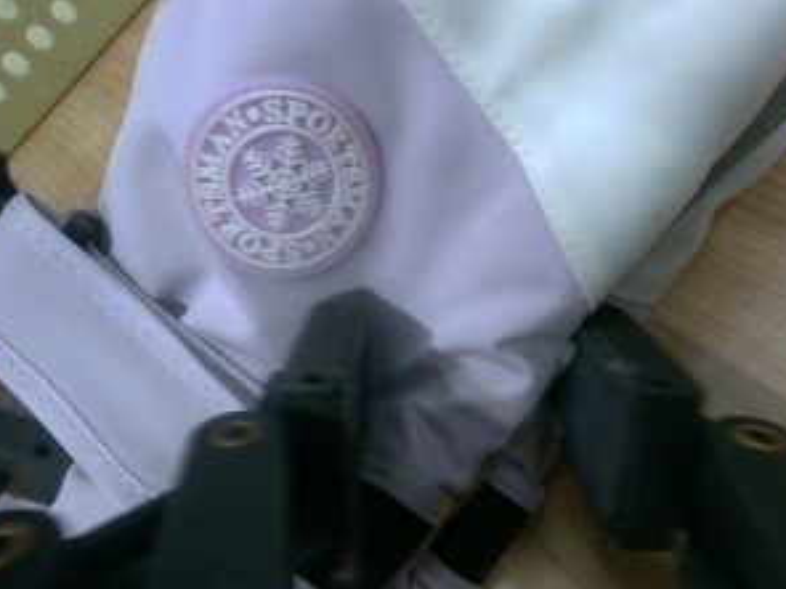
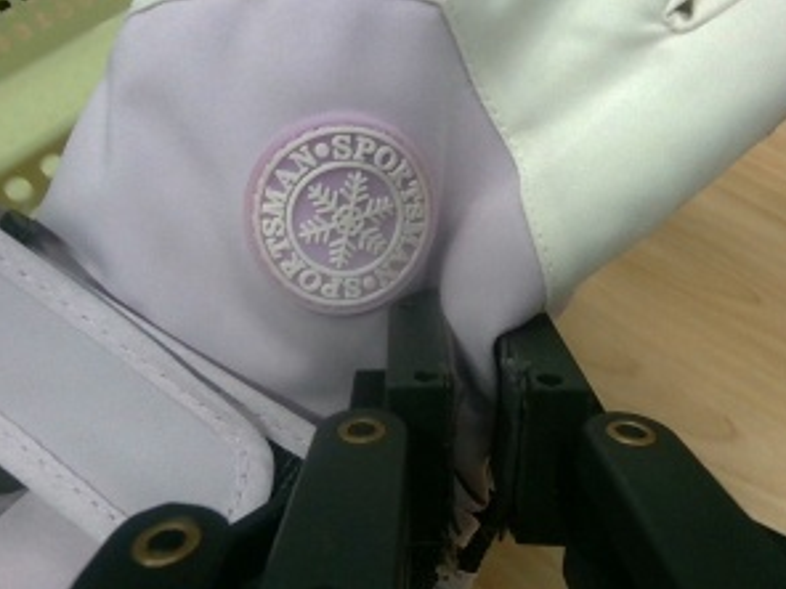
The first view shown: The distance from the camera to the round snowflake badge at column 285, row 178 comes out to 94 mm.
